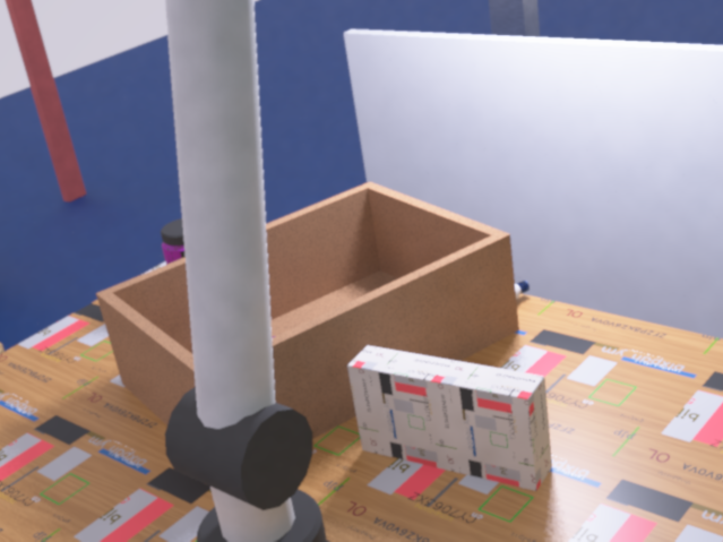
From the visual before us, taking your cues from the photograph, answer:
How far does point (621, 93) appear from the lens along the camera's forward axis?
57.44 inches

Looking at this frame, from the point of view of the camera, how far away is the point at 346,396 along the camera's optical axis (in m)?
1.075

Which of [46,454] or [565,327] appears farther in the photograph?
[565,327]

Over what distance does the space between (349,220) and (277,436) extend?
52.9 cm

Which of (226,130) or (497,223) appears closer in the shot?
(226,130)

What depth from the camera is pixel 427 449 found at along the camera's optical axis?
0.988 meters

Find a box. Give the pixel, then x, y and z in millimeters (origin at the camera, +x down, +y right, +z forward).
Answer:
(453, 415), at (130, 82, 952)

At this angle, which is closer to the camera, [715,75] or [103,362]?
[103,362]

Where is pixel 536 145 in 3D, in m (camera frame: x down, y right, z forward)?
(-0.188, 0.262, 1.587)

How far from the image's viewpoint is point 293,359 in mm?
1021

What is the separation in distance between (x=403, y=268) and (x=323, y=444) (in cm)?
33.9

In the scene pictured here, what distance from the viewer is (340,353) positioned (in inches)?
41.47

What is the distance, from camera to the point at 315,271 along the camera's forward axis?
1.317m

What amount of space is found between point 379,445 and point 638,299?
2.321 feet

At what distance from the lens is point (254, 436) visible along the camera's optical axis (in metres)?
0.814

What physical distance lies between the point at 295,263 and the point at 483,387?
43.1 centimetres

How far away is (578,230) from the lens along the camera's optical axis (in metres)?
1.606

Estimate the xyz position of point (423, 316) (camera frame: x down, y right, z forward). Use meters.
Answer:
(0.047, 0.065, 1.105)
